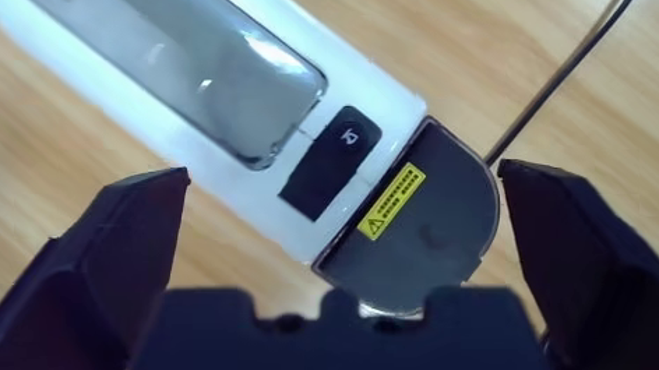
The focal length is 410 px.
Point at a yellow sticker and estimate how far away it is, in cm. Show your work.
Pixel: (408, 179)
Endpoints: (364, 235), (417, 169)
Span in the image = sqrt((417 - 364)^2 + (235 - 169)^2) = 85 px
Actual span: about 4.5 cm
Distance from the camera = focal length * actual span / span in the image = 410 * 4.5 / 85 = 21.7 cm
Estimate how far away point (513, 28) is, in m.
0.389
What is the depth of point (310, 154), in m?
0.170
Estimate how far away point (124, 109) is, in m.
0.186
